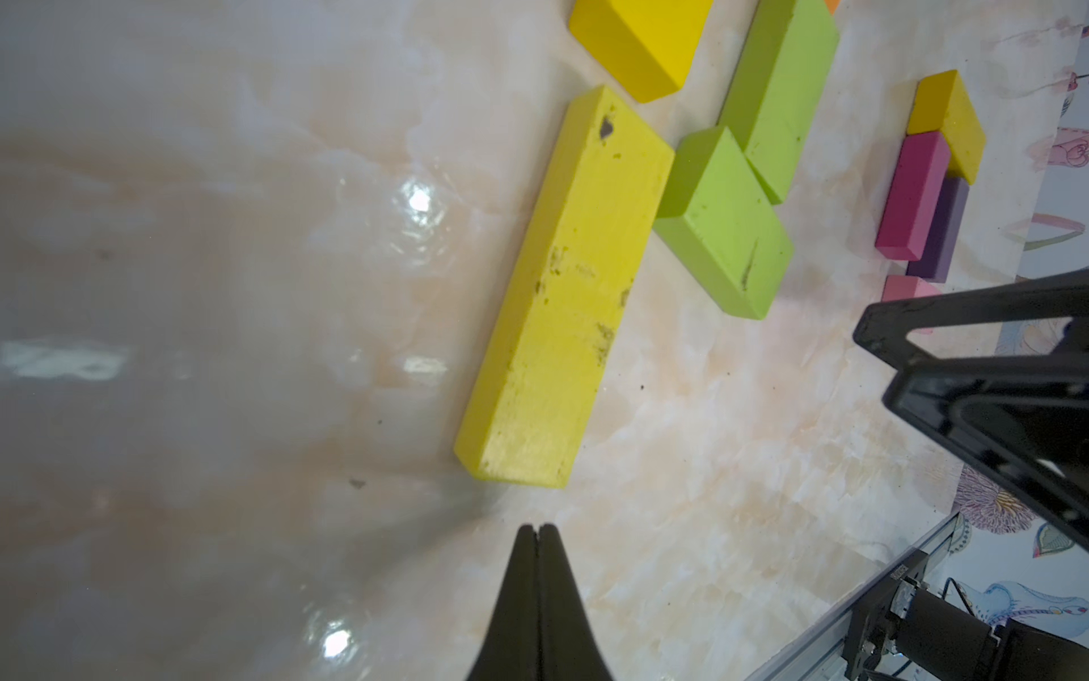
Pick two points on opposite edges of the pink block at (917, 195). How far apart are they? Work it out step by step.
Real size ≈ 2.6 cm
Edges: (890, 188), (936, 201)
Size in pixels = √((936 - 890)² + (201 - 188)²) = 48 px
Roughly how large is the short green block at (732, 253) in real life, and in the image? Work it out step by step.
Real size ≈ 6.3 cm
Edges: (677, 153), (766, 314)
Size in pixels = √((766 - 677)² + (314 - 153)²) = 184 px
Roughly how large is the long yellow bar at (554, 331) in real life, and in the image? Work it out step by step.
Real size ≈ 8.5 cm
Edges: (504, 481), (630, 109)
Size in pixels = √((630 - 504)² + (481 - 109)²) = 393 px
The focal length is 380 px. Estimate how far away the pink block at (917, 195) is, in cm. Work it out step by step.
Distance = focal length × real size / size in pixels = 380 × 2.6 / 48 = 20.6 cm
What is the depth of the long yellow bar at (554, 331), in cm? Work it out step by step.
Distance = focal length × real size / size in pixels = 380 × 8.5 / 393 = 8.2 cm
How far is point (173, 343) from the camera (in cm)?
6.5
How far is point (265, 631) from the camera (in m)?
0.080
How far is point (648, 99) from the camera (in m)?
0.103
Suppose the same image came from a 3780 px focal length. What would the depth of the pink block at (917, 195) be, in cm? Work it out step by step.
Distance = focal length × real size / size in pixels = 3780 × 2.6 / 48 = 204.8 cm
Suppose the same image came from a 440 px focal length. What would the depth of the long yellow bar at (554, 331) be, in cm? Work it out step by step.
Distance = focal length × real size / size in pixels = 440 × 8.5 / 393 = 9.5 cm
